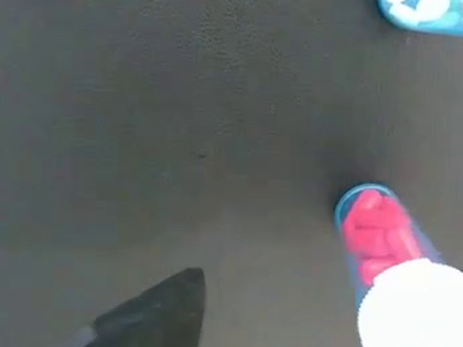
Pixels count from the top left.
Check whether the white cap near (x=400, y=288) sits less than 1.2 cm away from the jaw tips. (Y/N) N
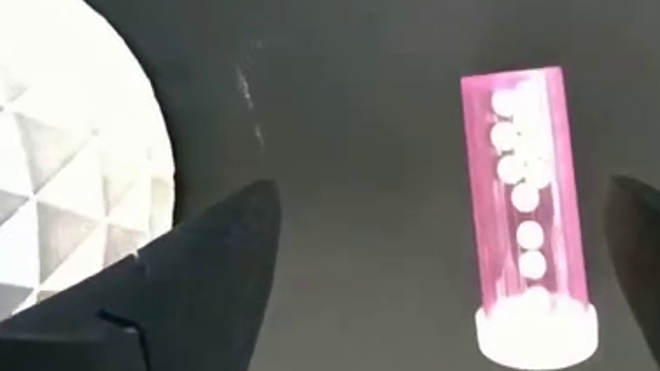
Check whether the pink medicine bottle sits less than 4 cm away from the jaw tips. (Y/N) Y
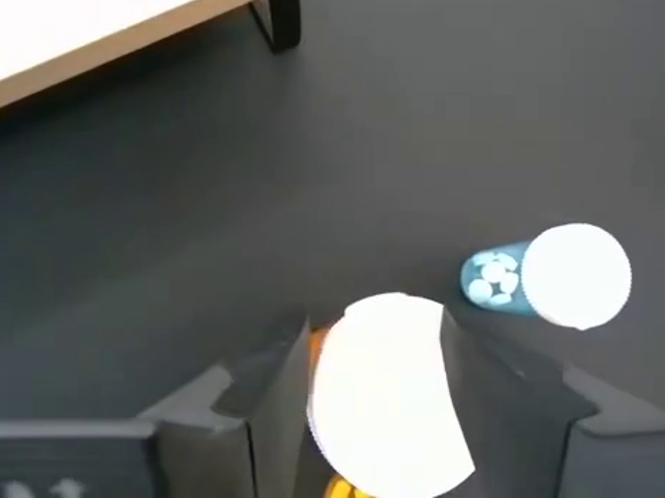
Check whether the upright orange bottle near (x=387, y=399) sits less than 1.8 cm away from the jaw tips. (Y/N) N
